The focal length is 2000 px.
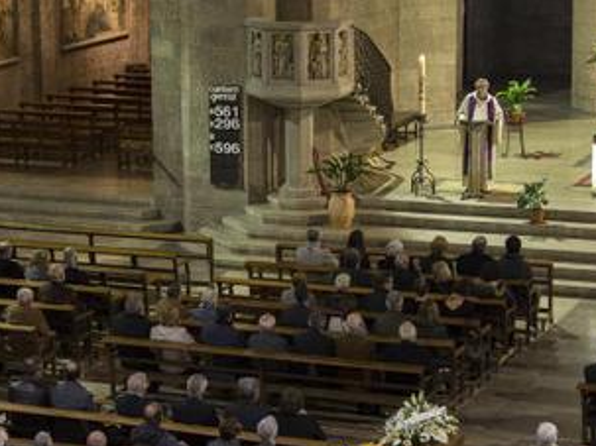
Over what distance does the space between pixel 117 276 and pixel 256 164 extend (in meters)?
4.36

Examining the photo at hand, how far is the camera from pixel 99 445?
1567 centimetres

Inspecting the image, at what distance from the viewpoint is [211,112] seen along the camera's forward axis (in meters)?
27.0

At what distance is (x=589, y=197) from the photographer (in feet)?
86.8

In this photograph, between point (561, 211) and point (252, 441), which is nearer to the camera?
point (252, 441)

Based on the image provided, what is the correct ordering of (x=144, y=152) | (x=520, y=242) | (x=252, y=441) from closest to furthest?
(x=252, y=441), (x=520, y=242), (x=144, y=152)

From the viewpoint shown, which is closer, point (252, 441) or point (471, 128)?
point (252, 441)

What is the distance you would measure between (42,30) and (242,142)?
8.75m

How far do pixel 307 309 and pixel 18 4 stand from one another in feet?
49.4

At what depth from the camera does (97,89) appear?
111 feet

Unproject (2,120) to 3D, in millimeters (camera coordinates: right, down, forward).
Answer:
(-4806, -1666, 32406)

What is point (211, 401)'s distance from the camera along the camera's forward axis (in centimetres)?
1835

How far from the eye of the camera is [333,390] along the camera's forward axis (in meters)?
19.7

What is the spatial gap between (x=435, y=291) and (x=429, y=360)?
216cm

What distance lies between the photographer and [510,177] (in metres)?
28.1

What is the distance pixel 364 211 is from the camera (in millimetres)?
26516

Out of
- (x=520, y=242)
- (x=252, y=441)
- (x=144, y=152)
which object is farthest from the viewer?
(x=144, y=152)

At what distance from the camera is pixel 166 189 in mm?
27923

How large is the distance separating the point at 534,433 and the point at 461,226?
271 inches

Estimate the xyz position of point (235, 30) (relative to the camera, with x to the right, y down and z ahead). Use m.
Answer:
(-0.84, -2.58, 26.71)

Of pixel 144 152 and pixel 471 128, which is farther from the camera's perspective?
pixel 144 152

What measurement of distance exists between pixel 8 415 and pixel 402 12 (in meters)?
16.1

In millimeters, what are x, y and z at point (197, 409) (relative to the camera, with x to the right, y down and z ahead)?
(-866, 1612, 17264)
